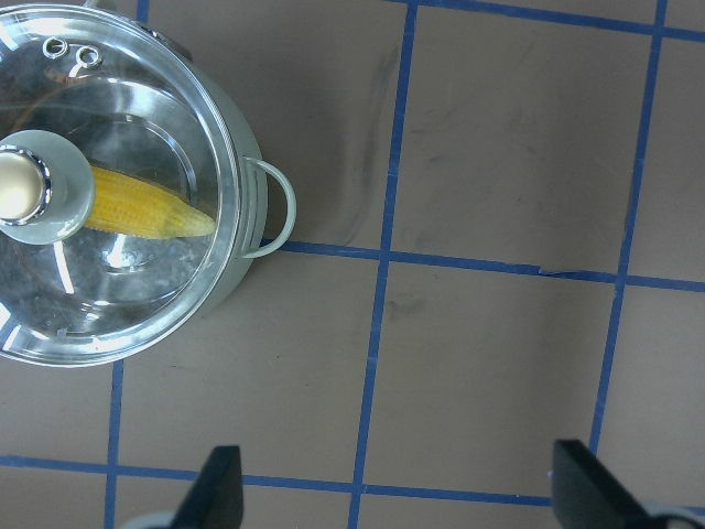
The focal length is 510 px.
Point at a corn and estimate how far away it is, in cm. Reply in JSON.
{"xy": [155, 209], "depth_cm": 39.1}
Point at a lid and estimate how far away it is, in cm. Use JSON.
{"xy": [120, 287], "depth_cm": 41.0}
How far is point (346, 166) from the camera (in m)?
0.477
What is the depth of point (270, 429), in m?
0.500
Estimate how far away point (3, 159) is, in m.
0.279
